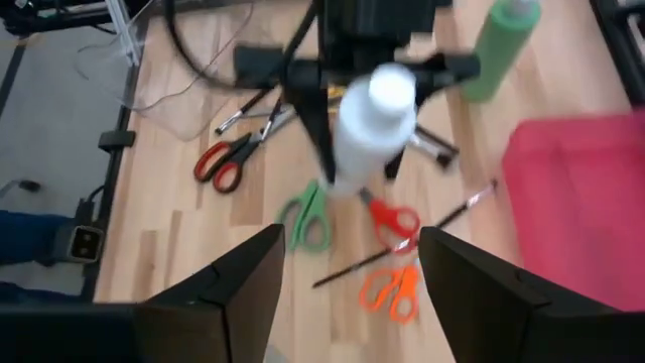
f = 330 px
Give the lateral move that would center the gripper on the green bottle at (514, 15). 18.5 centimeters to the right
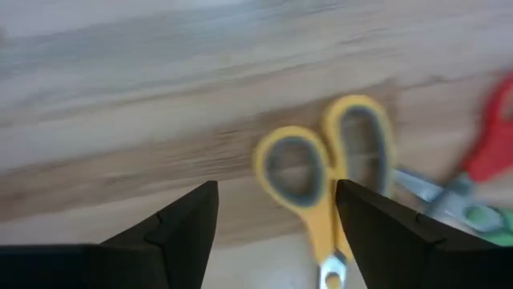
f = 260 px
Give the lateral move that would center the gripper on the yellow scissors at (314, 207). 2.2 centimeters to the right
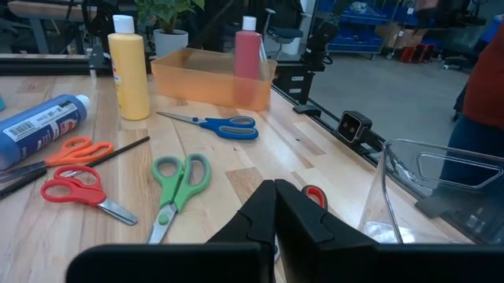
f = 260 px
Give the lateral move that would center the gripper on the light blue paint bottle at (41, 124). 29.0 centimeters to the left
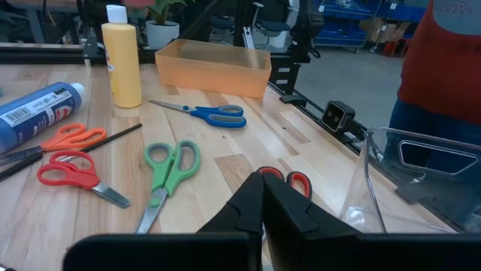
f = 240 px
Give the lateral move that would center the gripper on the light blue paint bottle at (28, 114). 29.2 centimeters to the left
